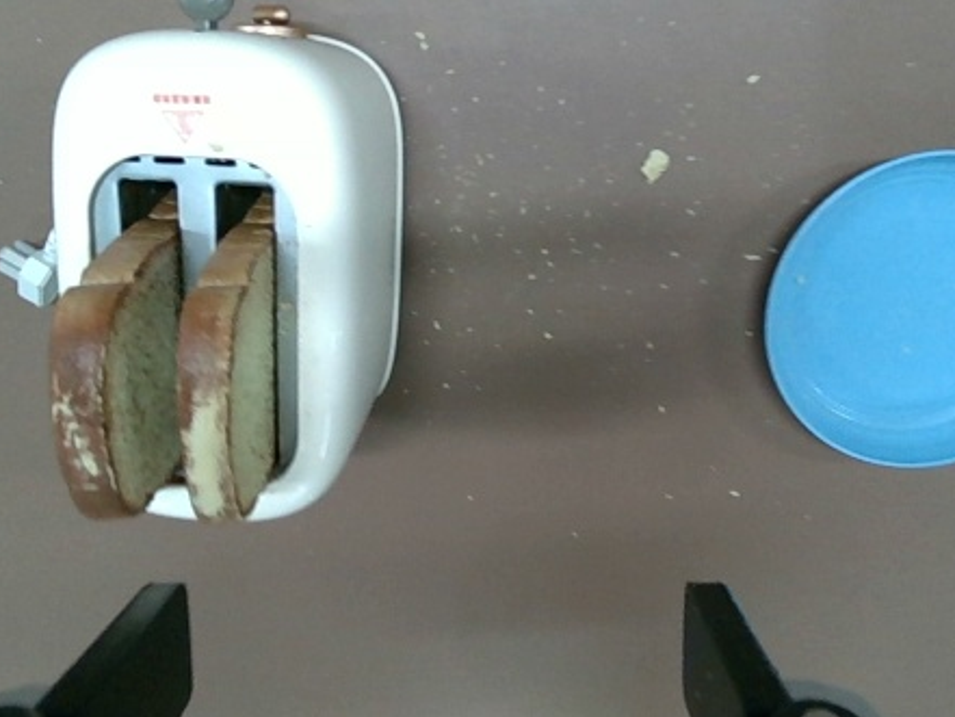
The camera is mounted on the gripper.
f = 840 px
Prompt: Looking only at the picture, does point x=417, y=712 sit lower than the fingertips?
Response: Yes

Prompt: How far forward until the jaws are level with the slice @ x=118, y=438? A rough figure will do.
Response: About 14 cm

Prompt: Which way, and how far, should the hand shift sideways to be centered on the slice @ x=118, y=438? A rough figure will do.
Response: Left 13 cm

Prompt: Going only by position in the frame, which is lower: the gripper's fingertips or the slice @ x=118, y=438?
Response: The gripper's fingertips

